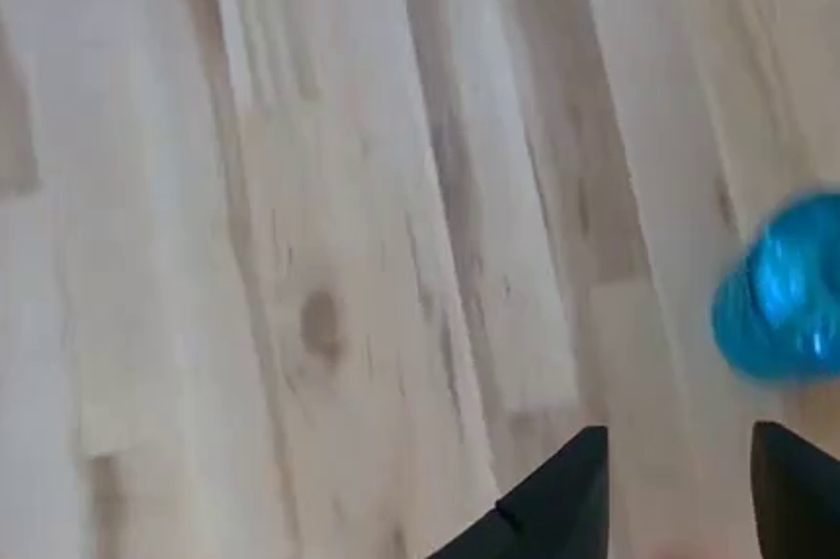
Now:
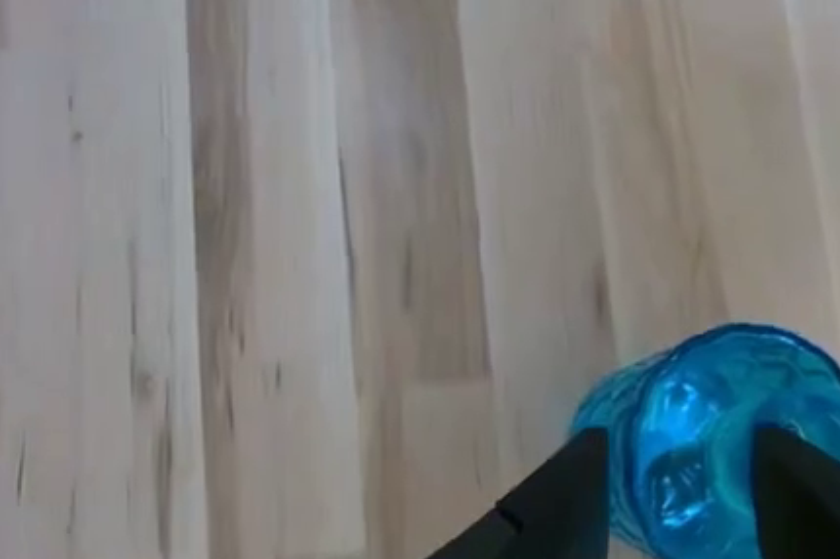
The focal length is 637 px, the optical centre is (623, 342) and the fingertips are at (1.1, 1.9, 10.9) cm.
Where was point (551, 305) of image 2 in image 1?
[688, 214]
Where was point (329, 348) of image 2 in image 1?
[536, 263]
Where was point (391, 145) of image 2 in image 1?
[557, 114]
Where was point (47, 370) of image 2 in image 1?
[372, 297]
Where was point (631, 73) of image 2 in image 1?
[729, 29]
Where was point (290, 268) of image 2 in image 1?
[504, 212]
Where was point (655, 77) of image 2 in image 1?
[747, 26]
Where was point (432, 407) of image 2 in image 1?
[612, 298]
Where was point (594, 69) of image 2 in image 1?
[699, 31]
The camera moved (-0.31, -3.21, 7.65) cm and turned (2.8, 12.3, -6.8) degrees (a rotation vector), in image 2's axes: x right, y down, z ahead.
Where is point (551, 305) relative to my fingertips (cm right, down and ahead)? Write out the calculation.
In image 1: (688, 214)
Lens distortion: small
With the camera's turn undone = (688, 214) rotated by (-2.8, -12.3, 6.8) degrees = (564, 247)
Shift in y = 247 - 305 = -58 px
Pixels from centre = 247 - 342 = -95 px
Depth = (focal length * move down - pixels from centre * move ahead) / shift = (637 * (-3.21) - (-95) * 7.65) / (-58) = (-2044.77 - (-726.75)) / (-58) = -1318.02 / (-58) = 22.7 cm
Right of the camera = (x - centre x) * depth / focal length = (551 - 623) * 22.7 / 637 = -2.6 cm
Down from the camera = (y - centre y) * depth / focal length = (305 - 342) * 22.7 / 637 = -1.3 cm
Offset = (right, down, depth) - fingertips = (-2.6, -1.3, 22.7) - (1.1, 1.9, 10.9) = (-3.7, -3.2, 11.8) cm
Would closing now pinch that exact spot? no
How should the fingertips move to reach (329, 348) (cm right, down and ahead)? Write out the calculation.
In image 1: (536, 263)
Lens distortion: small
With the camera's turn undone = (536, 263) rotated by (-2.8, -12.3, 6.8) degrees = (400, 273)
Shift in y = 273 - 348 = -75 px
Pixels from centre = 273 - 342 = -69 px
Depth = (focal length * move down - pixels from centre * move ahead) / shift = (637 * (-3.21) - (-69) * 7.65) / (-75) = (-2044.77 - (-527.85)) / (-75) = -1516.92 / (-75) = 20.2 cm
Right of the camera = (x - centre x) * depth / focal length = (329 - 623) * 20.2 / 637 = -9.3 cm
Down from the camera = (y - centre y) * depth / focal length = (348 - 342) * 20.2 / 637 = 0.2 cm
Offset = (right, down, depth) - fingertips = (-9.3, 0.2, 20.2) - (1.1, 1.9, 10.9) = (-10.4, -1.7, 9.3) cm
Would closing now pinch that exact spot? no
